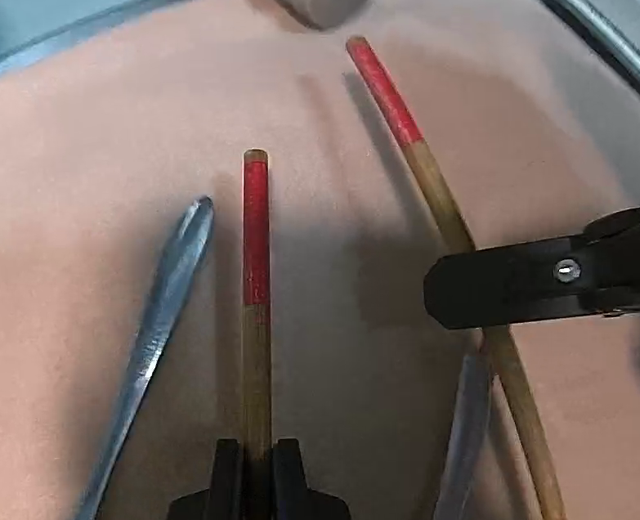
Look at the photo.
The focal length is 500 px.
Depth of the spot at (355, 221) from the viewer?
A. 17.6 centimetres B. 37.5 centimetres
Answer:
A
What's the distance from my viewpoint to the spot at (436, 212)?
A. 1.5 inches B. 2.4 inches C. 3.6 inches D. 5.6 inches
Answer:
D
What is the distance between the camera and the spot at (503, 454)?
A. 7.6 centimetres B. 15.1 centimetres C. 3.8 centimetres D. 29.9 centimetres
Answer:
B
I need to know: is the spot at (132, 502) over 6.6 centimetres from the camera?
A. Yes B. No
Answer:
A
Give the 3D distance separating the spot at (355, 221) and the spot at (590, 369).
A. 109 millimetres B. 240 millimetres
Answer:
A
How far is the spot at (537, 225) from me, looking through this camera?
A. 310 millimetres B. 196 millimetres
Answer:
B
